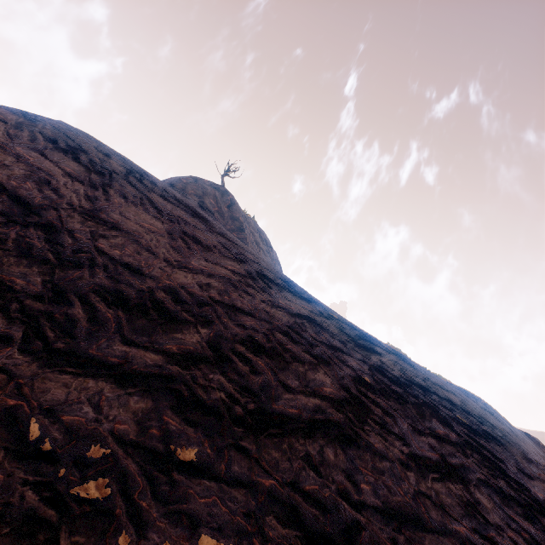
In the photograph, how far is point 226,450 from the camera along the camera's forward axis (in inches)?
140

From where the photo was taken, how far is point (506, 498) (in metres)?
5.06

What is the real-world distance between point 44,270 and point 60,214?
8.04ft

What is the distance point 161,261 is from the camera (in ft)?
24.9

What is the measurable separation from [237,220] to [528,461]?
927 inches

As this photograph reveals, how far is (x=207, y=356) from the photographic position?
5.18 meters

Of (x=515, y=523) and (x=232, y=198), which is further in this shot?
(x=232, y=198)

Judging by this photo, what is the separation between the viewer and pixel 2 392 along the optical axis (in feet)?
9.77

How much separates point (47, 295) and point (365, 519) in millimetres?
5960

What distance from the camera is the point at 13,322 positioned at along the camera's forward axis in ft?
13.0

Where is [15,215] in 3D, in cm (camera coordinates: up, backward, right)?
(128, -605, -570)

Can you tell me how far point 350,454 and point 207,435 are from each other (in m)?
2.36

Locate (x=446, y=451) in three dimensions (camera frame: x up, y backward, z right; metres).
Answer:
(-3.66, -5.57, 3.56)

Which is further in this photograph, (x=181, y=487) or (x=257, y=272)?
(x=257, y=272)

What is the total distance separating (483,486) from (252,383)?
472 cm

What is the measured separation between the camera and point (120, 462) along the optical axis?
2840 millimetres

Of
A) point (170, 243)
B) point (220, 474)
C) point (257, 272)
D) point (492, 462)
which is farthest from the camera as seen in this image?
point (257, 272)

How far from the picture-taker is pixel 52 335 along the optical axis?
4.11m

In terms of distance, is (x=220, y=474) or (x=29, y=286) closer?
(x=220, y=474)

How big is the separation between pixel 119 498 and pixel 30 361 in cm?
220

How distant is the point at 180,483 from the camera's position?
293cm

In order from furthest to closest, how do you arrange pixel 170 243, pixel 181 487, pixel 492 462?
pixel 170 243 → pixel 492 462 → pixel 181 487

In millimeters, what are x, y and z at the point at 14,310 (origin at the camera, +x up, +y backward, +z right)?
(-581, -4180, -3951)
